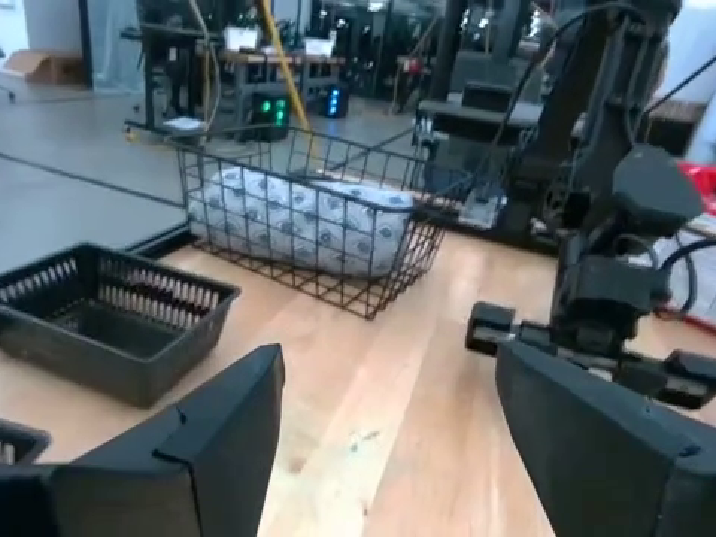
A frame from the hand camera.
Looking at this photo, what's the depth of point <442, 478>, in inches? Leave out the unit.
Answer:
11.7
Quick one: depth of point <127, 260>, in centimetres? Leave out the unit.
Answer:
39.2
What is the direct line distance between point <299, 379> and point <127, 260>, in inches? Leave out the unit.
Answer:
6.8
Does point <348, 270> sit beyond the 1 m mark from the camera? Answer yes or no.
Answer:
No.
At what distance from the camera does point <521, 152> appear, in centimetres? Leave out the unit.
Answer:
68.6
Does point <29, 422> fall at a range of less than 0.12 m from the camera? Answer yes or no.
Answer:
No.
